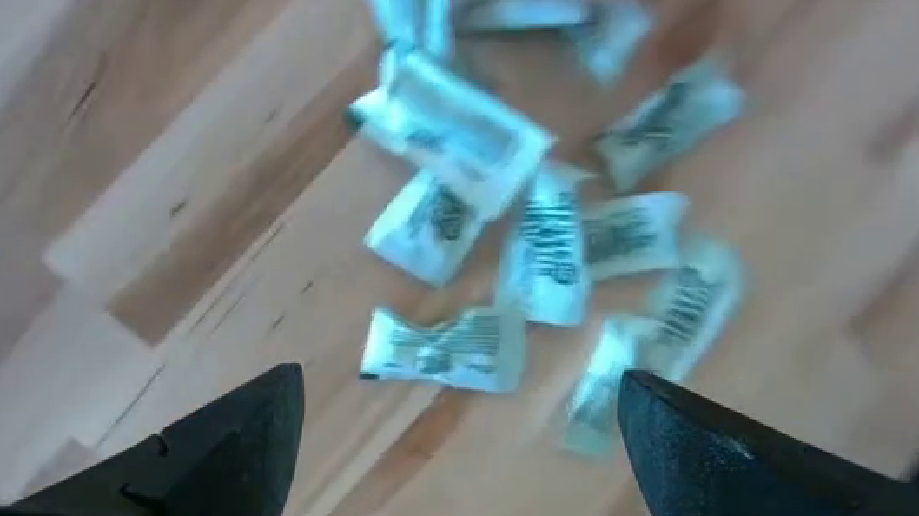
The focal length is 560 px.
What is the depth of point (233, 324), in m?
0.191
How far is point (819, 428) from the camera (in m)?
0.270
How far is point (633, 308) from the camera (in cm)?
22.9
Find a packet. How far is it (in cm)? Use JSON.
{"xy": [468, 353], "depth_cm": 20.9}
